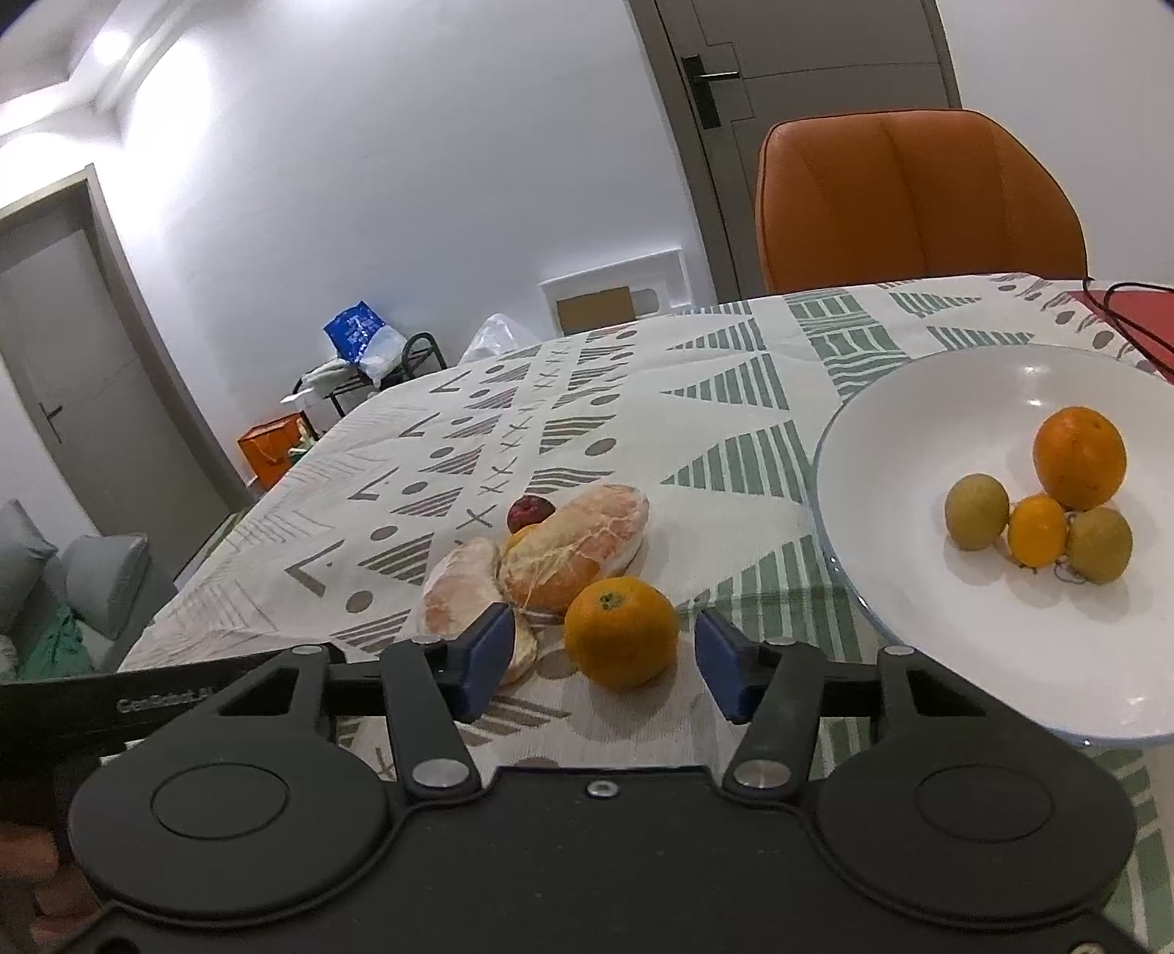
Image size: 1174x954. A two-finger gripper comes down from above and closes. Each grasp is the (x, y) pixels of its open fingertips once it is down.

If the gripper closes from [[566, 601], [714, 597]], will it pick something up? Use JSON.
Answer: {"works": false, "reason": "slips"}

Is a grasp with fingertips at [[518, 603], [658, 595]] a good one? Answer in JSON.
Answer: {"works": false, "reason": "slips"}

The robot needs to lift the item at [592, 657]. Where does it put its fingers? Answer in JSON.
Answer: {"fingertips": [[525, 686], [722, 596]]}

